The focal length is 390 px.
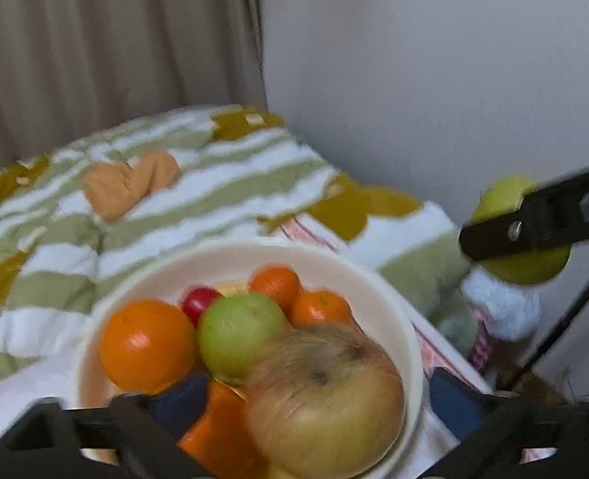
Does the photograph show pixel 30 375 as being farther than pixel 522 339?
No

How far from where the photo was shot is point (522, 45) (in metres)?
0.49

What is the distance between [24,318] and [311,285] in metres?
0.44

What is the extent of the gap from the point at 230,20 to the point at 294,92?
1.235 feet

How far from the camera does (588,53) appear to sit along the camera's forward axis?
15.65 inches

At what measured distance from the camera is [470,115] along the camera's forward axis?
64.0 cm

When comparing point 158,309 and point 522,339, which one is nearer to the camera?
point 158,309

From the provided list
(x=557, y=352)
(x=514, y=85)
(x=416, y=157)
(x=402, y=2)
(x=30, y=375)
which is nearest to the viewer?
(x=30, y=375)

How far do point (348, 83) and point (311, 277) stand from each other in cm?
76.6

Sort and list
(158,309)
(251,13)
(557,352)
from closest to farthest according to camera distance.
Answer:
1. (158,309)
2. (557,352)
3. (251,13)

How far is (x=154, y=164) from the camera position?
80.7cm

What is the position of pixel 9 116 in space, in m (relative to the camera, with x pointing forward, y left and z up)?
(0.997, 0.938, 0.433)

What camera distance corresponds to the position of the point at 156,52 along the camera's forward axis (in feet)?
3.81

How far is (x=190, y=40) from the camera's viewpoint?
3.942 ft

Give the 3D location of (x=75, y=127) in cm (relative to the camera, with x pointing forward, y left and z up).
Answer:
(114.1, 73.6, 39.5)

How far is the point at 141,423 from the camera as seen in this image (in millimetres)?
82

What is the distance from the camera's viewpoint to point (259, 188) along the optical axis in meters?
0.74

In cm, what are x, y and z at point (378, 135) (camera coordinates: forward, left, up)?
(88.6, -19.2, 24.7)

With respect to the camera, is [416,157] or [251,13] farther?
[251,13]

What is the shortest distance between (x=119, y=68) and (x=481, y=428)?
1.36m

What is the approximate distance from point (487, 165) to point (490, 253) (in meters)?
0.59

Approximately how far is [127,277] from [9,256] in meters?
0.31

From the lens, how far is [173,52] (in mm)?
1213
